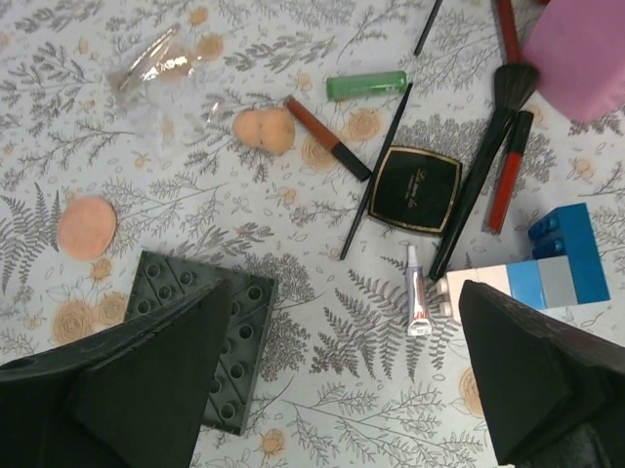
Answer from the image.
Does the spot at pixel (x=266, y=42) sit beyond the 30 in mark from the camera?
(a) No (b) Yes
(a)
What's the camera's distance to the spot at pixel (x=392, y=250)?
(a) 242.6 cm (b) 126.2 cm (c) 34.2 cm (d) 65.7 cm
(c)
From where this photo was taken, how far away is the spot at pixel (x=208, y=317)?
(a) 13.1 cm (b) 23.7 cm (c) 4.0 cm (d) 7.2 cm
(a)
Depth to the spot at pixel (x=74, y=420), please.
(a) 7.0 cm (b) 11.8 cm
(a)
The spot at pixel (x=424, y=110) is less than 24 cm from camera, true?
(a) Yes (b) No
(b)
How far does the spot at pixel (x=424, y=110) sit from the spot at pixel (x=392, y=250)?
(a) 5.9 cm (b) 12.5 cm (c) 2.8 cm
(b)
